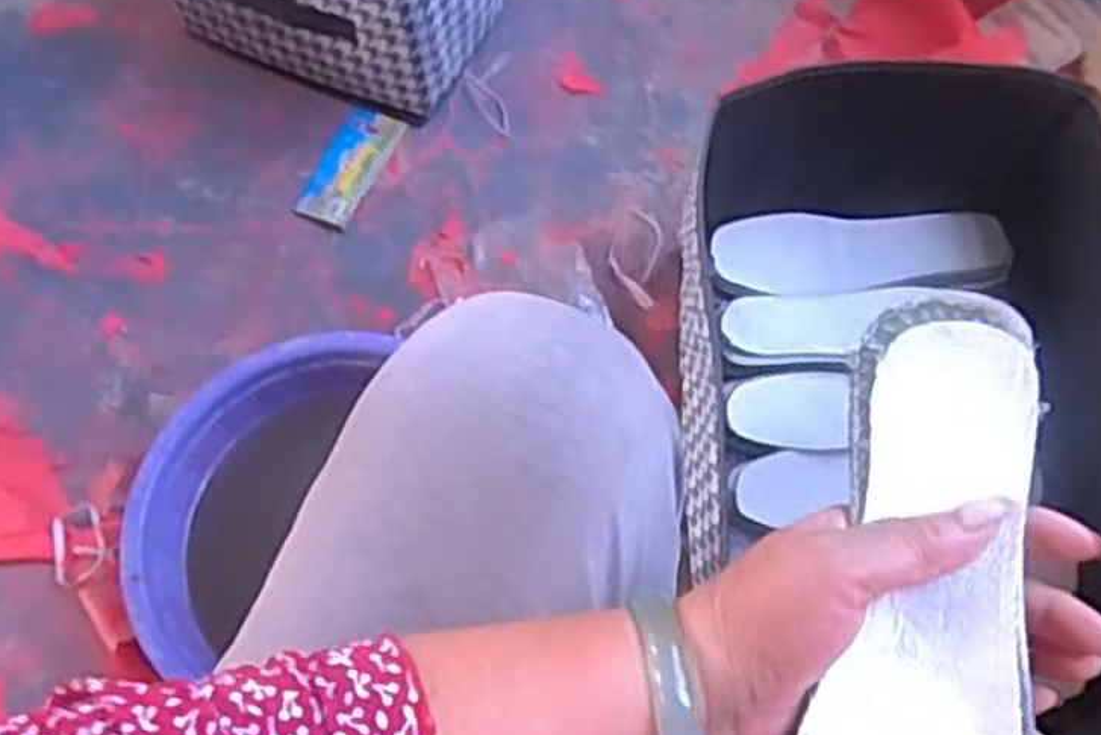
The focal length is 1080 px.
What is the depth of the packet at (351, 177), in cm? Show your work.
Edge pixels: (383, 114), (315, 223)
Physical size ~ 11.8 cm
Size in the image = sqrt((383 - 315)**2 + (223 - 114)**2) = 128 px
Depth = focal length * physical size / size in the image = 1080 * 11.8 / 128 = 99.6 cm
